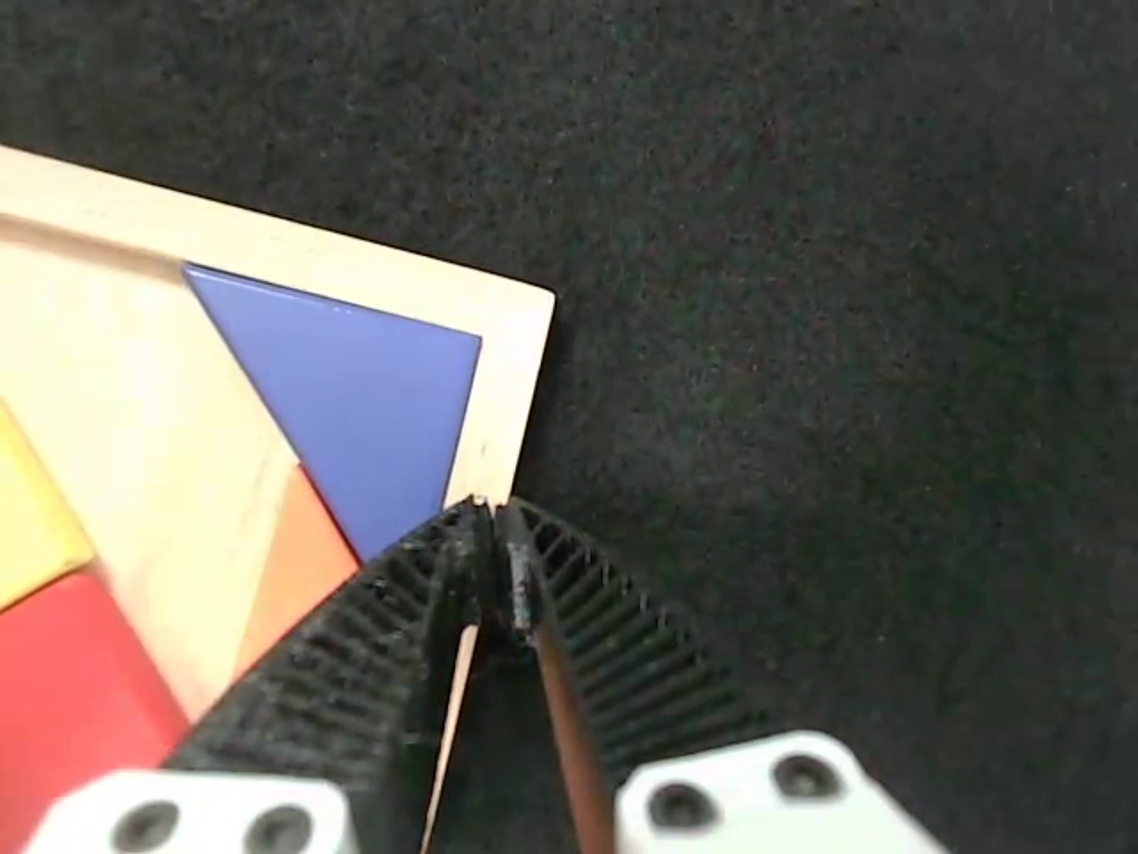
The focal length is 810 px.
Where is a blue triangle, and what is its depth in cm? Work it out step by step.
Position in the image: (367, 392)
Endpoints: (271, 416), (423, 322)
Size in pixels = √((423 - 271)² + (416 - 322)²) = 179 px
Actual size ≈ 2.9 cm
Distance from the camera = focal length × actual size / size in pixels = 810 × 2.9 / 179 = 13.1 cm
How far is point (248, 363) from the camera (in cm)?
13.4
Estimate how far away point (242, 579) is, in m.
0.14
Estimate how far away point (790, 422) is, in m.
0.14
